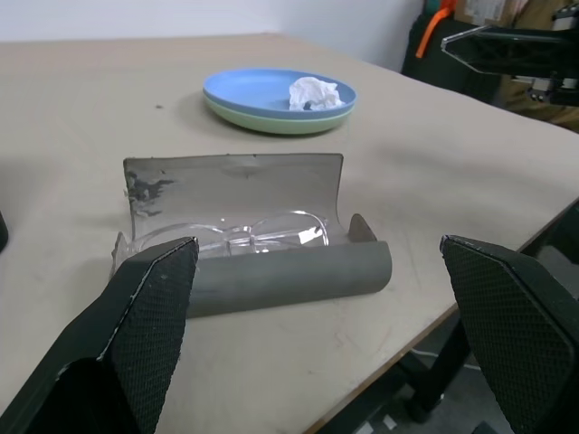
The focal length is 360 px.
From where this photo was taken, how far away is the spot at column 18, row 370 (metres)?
0.158 metres
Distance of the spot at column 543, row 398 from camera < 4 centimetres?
no
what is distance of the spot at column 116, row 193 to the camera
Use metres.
0.277 metres
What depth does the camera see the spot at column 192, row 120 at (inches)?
15.9 inches
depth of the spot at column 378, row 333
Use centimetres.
19.7 centimetres
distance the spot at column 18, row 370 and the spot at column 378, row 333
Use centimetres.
17.6 centimetres
